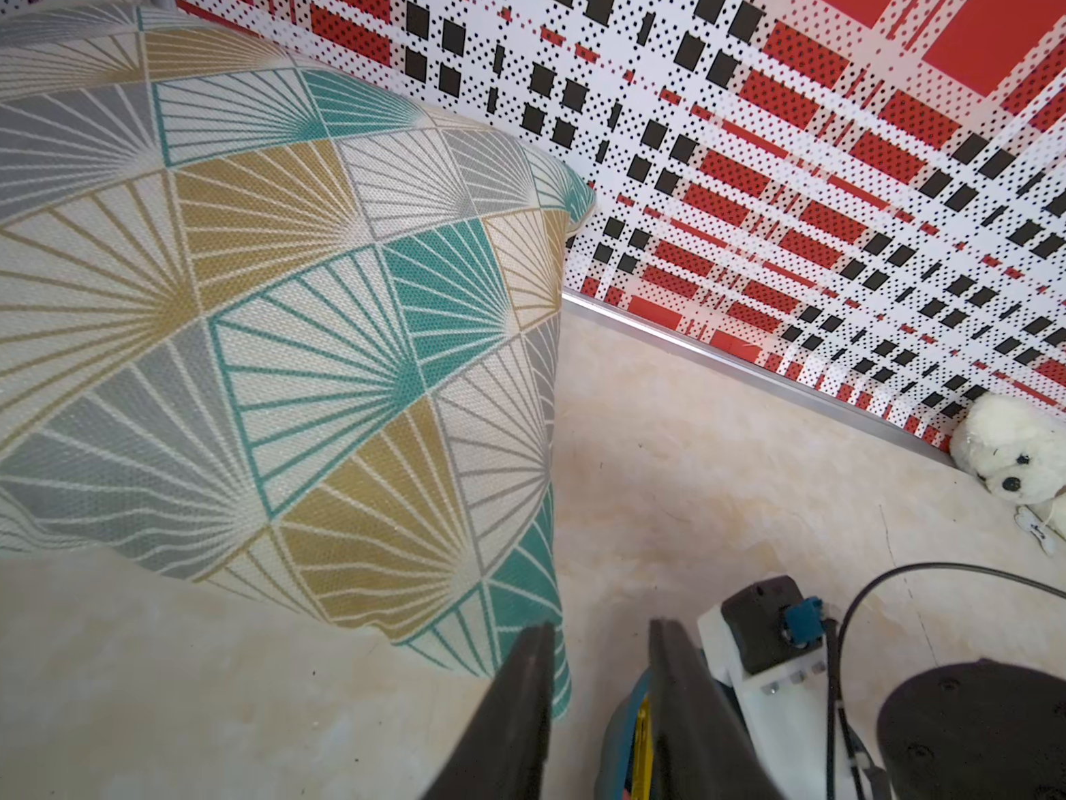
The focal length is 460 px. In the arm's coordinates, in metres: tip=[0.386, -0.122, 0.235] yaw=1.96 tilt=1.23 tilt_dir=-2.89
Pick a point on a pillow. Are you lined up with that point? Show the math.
Pillow: at (221, 300)
Where the gripper would land if lowered vertically: (445, 757)
Gap right in the image ≈ -0.131 m
Gap up in the image ≈ 0.113 m
Image right, in the arm's axes = (cos(yaw), sin(yaw)) = (cos(1.96), sin(1.96)) = (-0.379, 0.925)
Image up, in the arm's axes = (-sin(yaw), cos(yaw)) = (-0.925, -0.379)
Move = gap right * image right + gap up * image up = -0.131 * (-0.379, 0.925) + 0.113 * (-0.925, -0.379) = (-0.055, -0.164) m
New position = tip + move = (0.386, -0.122) + (-0.055, -0.164) = (0.331, -0.286) m
Distance to move = sqrt((-0.055)^2 + (-0.164)^2) = 0.173 m
Lined up (within 0.02 m)? 0.173 >= 0.02, so no
